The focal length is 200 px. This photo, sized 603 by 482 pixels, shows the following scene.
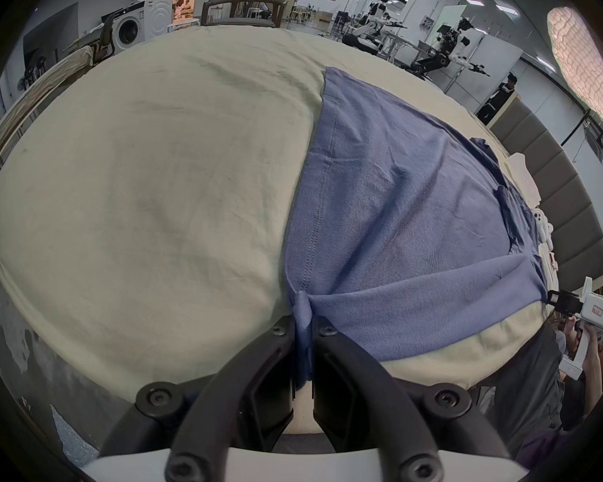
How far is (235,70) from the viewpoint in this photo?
0.218 m

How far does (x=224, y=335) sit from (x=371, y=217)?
14.0 centimetres

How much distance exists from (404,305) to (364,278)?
4.4 centimetres

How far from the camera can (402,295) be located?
14.1cm

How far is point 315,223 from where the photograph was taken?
0.145 meters

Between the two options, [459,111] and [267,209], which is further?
[459,111]

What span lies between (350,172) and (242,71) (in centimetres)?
24.8

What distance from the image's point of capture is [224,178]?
13.7cm

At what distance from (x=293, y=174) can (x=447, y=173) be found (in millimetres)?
227

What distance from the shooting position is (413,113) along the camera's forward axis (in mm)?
281

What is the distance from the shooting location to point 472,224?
0.658ft

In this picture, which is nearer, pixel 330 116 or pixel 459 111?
pixel 330 116

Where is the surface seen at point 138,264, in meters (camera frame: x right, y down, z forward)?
(-0.106, 0.017, 0.100)

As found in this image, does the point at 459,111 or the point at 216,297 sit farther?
the point at 459,111

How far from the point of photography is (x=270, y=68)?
0.795ft

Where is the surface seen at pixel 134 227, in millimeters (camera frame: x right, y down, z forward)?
(-117, -8, 107)

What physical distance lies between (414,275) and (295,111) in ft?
0.684

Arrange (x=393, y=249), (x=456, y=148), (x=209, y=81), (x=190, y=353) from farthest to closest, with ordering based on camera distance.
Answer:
1. (x=456, y=148)
2. (x=209, y=81)
3. (x=393, y=249)
4. (x=190, y=353)

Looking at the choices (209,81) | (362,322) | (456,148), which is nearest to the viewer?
(362,322)

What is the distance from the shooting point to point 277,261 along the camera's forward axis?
5.16 inches

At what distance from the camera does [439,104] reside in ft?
1.502

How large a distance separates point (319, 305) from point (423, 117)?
397 mm

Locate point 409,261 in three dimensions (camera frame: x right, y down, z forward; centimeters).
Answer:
(9.4, 1.9, 15.5)
